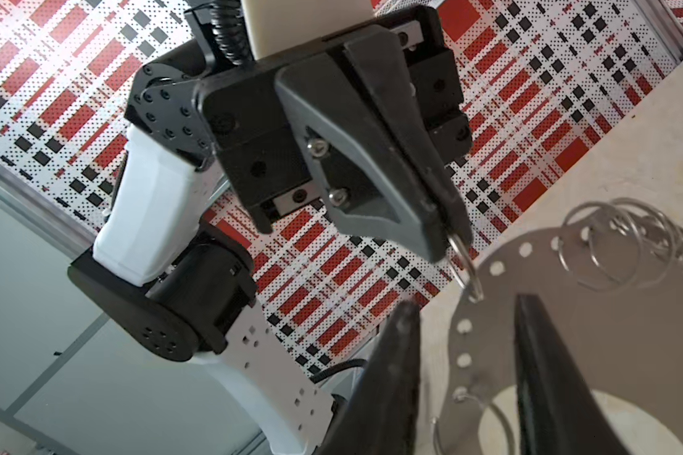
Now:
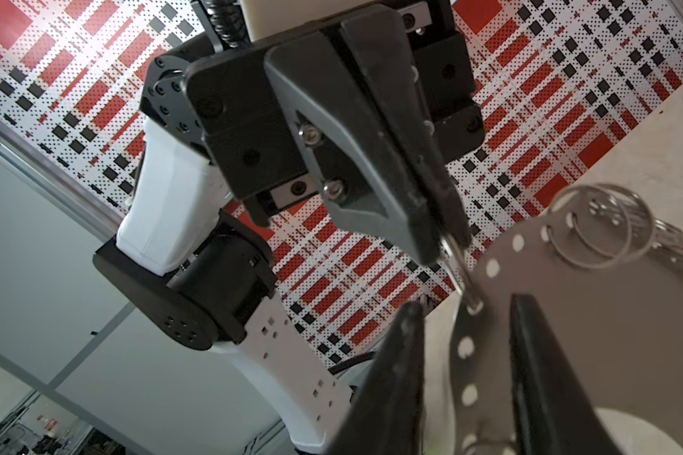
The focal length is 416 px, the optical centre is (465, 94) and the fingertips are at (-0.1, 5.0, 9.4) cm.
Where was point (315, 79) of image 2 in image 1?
[325, 97]
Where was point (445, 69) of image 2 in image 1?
[436, 83]
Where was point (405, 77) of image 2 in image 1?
[406, 94]
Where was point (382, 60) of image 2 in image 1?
[386, 79]
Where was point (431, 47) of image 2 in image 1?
[424, 63]
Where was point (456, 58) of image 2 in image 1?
[447, 73]
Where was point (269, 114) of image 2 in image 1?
[277, 129]
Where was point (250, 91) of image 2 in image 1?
[261, 108]
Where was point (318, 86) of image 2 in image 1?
[328, 104]
